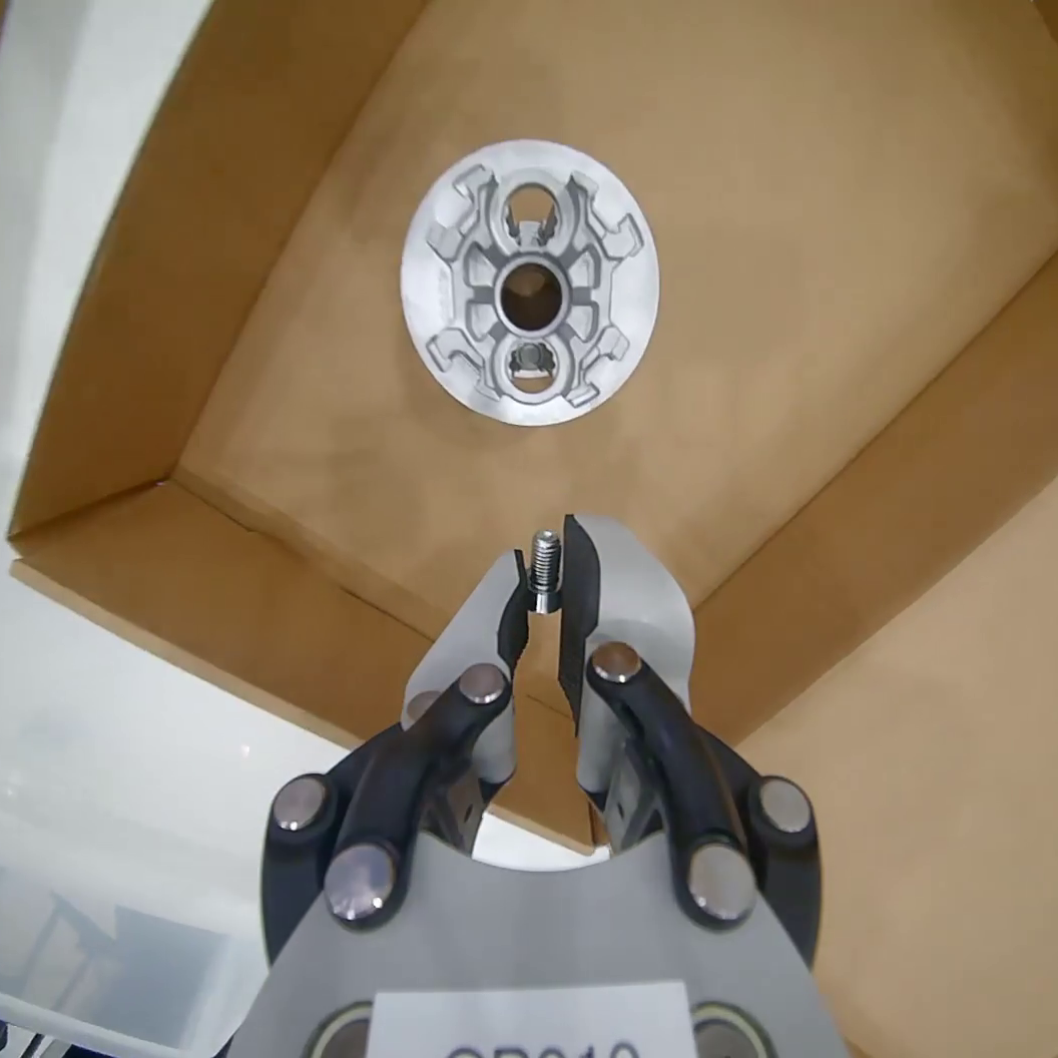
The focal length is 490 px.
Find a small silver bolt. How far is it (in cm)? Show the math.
Pixel: (544, 572)
Opposite edges: (543, 614), (546, 530)
Span in the image = √((546 − 543)² + (614 − 530)²) = 84 px
True span ≈ 2.1 cm
Depth = focal length × true span / span in the image = 490 × 2.1 / 84 = 12.2 cm
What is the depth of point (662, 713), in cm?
7.9
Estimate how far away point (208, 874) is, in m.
0.285
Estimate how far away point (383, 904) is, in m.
0.054
